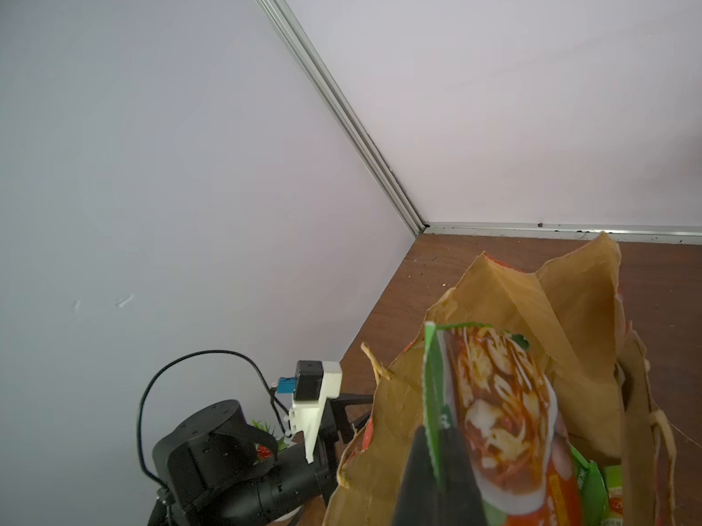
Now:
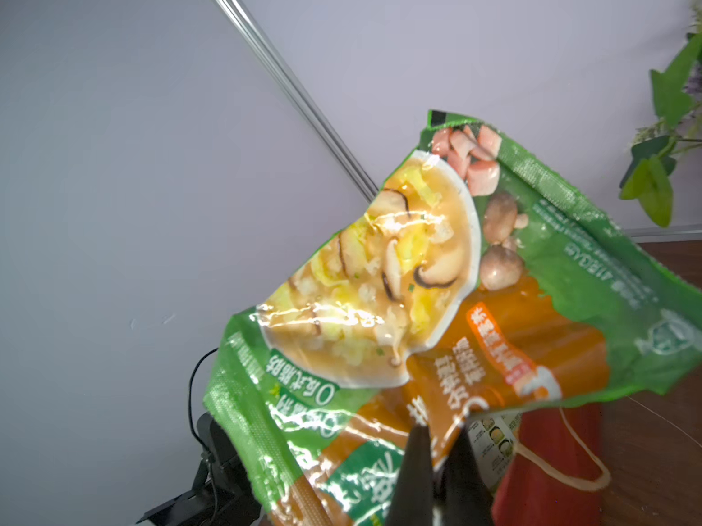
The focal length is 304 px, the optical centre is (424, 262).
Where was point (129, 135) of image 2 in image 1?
[76, 50]
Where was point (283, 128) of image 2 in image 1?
[281, 65]
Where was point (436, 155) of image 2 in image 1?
moved
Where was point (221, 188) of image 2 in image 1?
[200, 133]
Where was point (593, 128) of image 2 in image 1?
[684, 97]
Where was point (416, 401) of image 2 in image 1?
moved
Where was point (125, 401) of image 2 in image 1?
[79, 386]
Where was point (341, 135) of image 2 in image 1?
[350, 82]
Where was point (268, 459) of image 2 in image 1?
moved
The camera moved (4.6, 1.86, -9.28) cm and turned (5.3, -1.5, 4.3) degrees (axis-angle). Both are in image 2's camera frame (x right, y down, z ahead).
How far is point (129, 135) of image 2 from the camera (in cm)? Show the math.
Same point in image 1: (76, 50)
Lens distortion: small, but non-square pixels can throw off triangulation
Depth by eye ≈ 52.8 cm
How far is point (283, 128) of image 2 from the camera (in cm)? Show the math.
Same point in image 1: (281, 65)
Lens distortion: small, but non-square pixels can throw off triangulation
Depth by eye ≈ 70.4 cm
